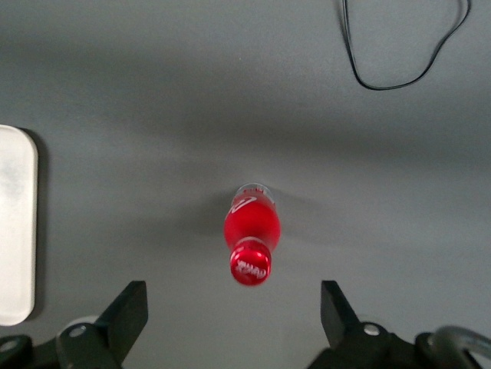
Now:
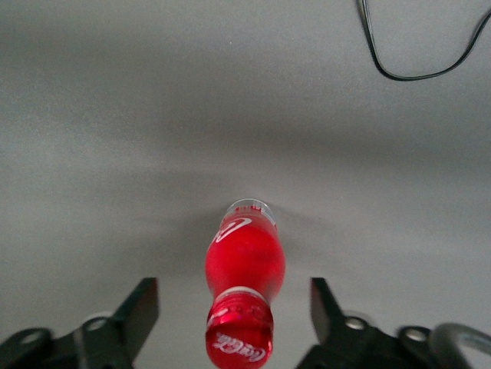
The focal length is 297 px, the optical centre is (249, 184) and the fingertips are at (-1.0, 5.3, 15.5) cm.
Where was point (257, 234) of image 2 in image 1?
[261, 207]
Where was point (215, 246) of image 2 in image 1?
[231, 215]
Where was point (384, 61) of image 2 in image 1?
[362, 74]
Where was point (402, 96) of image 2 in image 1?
[376, 102]
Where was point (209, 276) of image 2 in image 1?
[227, 235]
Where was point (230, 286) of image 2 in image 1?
[243, 237]
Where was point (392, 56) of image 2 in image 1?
[369, 70]
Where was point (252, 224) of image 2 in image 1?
[257, 201]
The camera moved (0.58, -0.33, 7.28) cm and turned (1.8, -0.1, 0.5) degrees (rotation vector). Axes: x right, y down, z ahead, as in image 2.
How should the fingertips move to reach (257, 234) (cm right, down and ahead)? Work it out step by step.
In image 1: (261, 207)
Lens distortion: small
Corrected for the turn = (261, 207) rotated by (-1.8, 0.1, -0.5) degrees = (262, 216)
Shift in y = 216 - 234 = -18 px
Pixels from centre = 216 - 184 = 32 px
Depth = (focal length × move down - pixels from centre × move ahead) / shift = (297 × (-0.33) - 32 × 7.28) / (-18) = (-98.01 - 232.96) / (-18) = -330.97 / (-18) = 18.4 cm
Right of the camera = (x - centre x) × depth / focal length = (257 - 249) × 18.4 / 297 = 0.5 cm
Down from the camera = (y - centre y) × depth / focal length = (234 - 184) × 18.4 / 297 = 3.1 cm
From the fingertips = (right, down, depth) - fingertips = (0.5, 3.1, 18.4) - (-1.0, 5.3, 15.5) = (1.5, -2.2, 2.9) cm
If I closed now, would that point be between the fingertips? no
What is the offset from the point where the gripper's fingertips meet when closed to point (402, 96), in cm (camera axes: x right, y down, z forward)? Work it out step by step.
In image 1: (376, 102)
Lens distortion: small
Corrected for the turn = (376, 102) rotated by (-1.8, 0.1, -0.5) degrees = (375, 111)
Shift in x = 375 - 402 = -27 px
Pixels from centre = 375 - 249 = 126 px
Depth = (focal length × move right - pixels from centre × move ahead) / shift = (297 × 0.58 - 126 × 7.28) / (-27) = (172.26 - 917.28) / (-27) = -745.02 / (-27) = 27.6 cm
Right of the camera ≈ 14.4 cm
Down from the camera ≈ -8.3 cm
From the fingertips = (right, down, depth) - fingertips = (14.4, -8.3, 27.6) - (-1.0, 5.3, 15.5) = (15.4, -13.6, 12.1) cm
If I closed now, would that point be between the fingertips? no
